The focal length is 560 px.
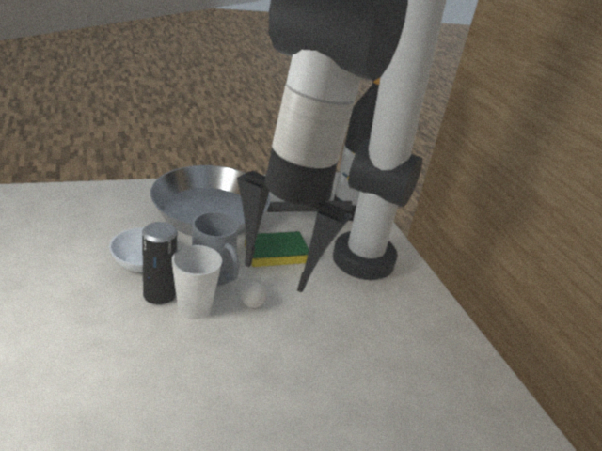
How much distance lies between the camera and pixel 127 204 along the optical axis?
1.144 metres

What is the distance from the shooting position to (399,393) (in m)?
0.830

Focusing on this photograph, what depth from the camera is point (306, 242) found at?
3.673 feet

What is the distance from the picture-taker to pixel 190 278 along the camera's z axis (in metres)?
0.838

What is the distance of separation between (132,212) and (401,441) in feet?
2.211

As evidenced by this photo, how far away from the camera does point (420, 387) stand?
846 mm

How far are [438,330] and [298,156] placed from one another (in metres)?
0.525

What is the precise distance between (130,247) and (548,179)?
0.806m

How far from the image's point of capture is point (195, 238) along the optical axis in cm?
93.2

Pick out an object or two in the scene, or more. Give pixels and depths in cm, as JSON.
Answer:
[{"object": "pan", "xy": [210, 194], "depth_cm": 121.2}, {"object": "mug", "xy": [219, 243], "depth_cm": 92.2}, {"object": "cup", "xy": [193, 285], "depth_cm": 84.7}, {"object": "can", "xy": [159, 262], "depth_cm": 86.0}]

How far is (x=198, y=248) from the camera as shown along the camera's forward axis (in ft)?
2.935

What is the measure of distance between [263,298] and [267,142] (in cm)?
209.9

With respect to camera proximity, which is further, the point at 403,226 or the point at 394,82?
the point at 403,226

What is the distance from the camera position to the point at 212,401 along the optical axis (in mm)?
771

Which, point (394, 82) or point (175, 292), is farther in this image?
point (175, 292)

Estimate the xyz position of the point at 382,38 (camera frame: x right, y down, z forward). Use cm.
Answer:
(7.3, -16.8, 50.8)

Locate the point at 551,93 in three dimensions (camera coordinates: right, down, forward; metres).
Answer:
(0.479, -0.253, 1.079)

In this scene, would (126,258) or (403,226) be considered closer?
(126,258)
